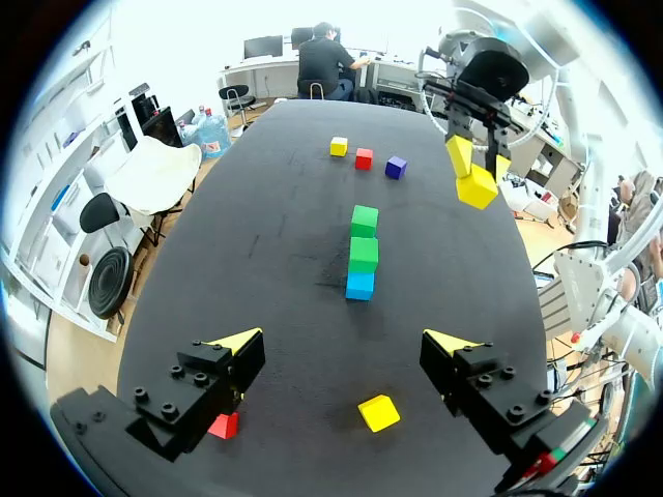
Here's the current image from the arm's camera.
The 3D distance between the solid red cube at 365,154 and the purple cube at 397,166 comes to 7 centimeters.
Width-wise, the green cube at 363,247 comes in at 3 centimeters.
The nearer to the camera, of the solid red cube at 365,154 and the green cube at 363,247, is the green cube.
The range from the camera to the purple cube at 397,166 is 38 centimeters.
